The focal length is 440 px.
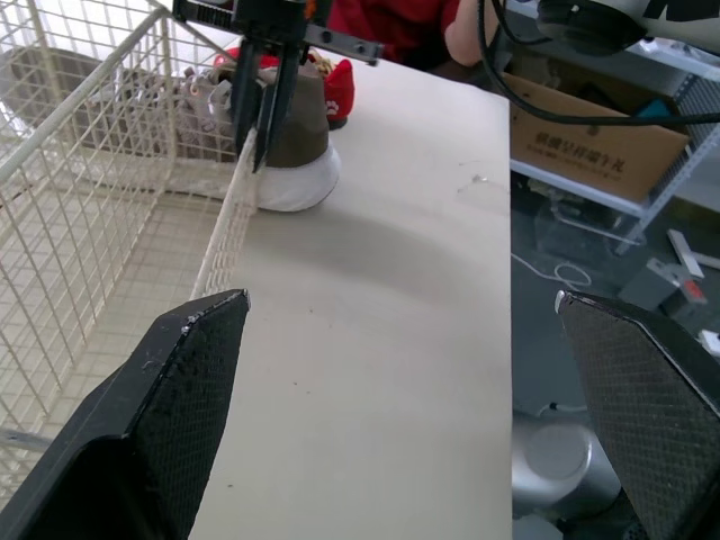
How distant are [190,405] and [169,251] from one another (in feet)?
0.928

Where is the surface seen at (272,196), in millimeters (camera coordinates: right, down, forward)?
(-74, -61, 368)

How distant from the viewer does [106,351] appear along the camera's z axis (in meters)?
0.262

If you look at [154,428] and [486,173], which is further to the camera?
[486,173]

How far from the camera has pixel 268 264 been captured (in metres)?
0.339

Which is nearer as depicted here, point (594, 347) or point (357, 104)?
point (594, 347)

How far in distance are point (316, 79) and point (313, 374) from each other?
21.6 cm

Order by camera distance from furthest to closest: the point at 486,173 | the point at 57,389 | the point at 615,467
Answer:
the point at 486,173 > the point at 57,389 > the point at 615,467

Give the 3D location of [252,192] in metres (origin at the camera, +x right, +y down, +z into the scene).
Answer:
(-0.085, -0.060, 0.346)

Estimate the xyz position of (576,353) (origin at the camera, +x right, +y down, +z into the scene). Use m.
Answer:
(0.046, 0.018, 0.094)

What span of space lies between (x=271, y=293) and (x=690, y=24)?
12.32 inches

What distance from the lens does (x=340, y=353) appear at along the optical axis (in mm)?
297

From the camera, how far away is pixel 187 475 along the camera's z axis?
6.8 centimetres

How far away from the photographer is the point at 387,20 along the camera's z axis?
0.826 meters

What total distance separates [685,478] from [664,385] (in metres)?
0.013

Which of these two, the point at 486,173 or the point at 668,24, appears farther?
the point at 486,173

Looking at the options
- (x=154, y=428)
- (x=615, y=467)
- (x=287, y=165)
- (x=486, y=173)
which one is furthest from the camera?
(x=486, y=173)

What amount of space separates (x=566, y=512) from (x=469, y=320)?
0.199m

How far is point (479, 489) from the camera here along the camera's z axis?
252 mm

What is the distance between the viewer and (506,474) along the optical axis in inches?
10.33

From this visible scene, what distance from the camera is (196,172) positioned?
354mm

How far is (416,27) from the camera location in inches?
32.63

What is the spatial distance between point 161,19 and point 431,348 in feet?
0.855
